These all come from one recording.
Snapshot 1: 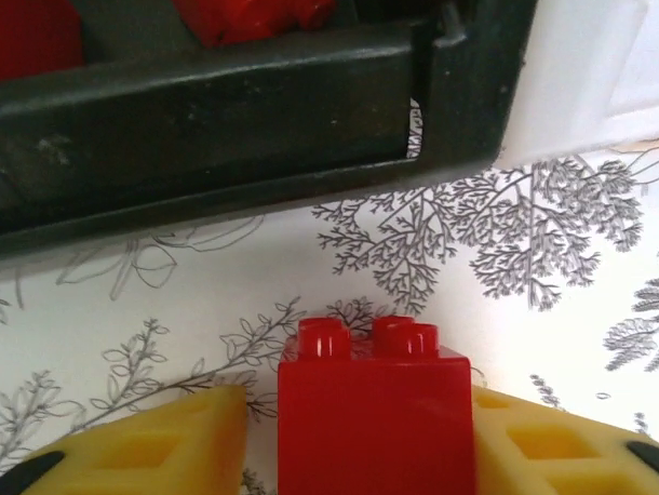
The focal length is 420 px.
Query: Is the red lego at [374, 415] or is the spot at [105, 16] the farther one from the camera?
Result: spot at [105, 16]
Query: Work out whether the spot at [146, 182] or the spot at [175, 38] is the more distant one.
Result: spot at [175, 38]
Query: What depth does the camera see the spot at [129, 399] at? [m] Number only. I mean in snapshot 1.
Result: 0.095
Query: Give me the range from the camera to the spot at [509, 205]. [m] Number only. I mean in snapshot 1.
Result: 0.103
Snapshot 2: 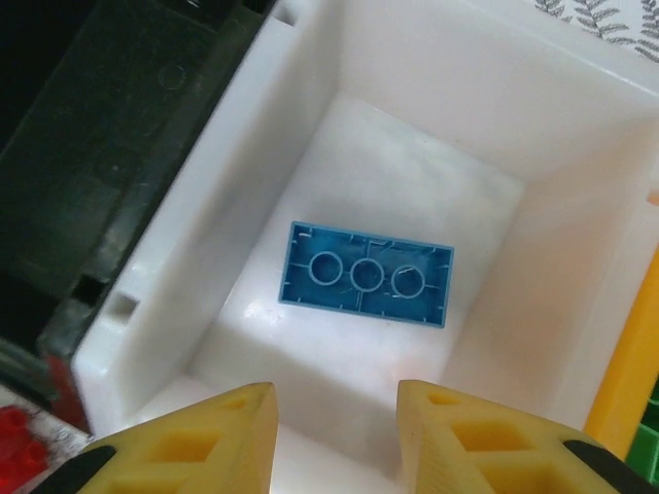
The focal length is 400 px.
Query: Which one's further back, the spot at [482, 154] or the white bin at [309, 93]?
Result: spot at [482, 154]
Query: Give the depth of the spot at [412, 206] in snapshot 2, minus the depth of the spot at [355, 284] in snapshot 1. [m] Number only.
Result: 0.083
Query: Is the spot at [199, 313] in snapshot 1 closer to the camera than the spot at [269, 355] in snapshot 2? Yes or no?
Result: yes
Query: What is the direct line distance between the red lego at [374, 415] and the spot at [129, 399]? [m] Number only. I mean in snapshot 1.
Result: 0.059
